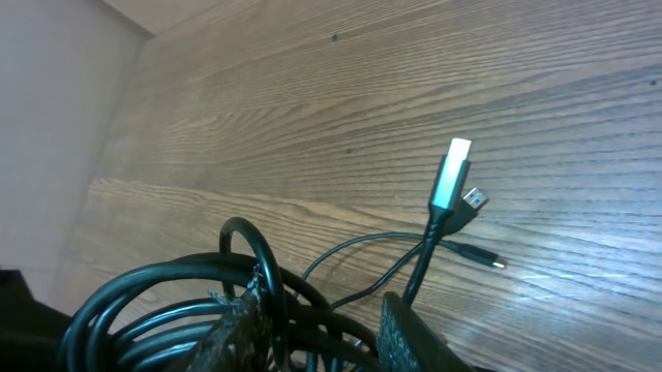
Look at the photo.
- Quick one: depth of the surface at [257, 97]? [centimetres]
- approx. 47.7 centimetres
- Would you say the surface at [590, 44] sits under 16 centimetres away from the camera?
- no
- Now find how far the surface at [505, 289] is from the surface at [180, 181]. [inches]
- approx. 18.9 inches
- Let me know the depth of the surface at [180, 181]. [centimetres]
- approx. 53.8 centimetres
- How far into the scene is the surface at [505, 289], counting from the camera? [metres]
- approx. 0.227 metres
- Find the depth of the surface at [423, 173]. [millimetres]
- approx. 288 millimetres
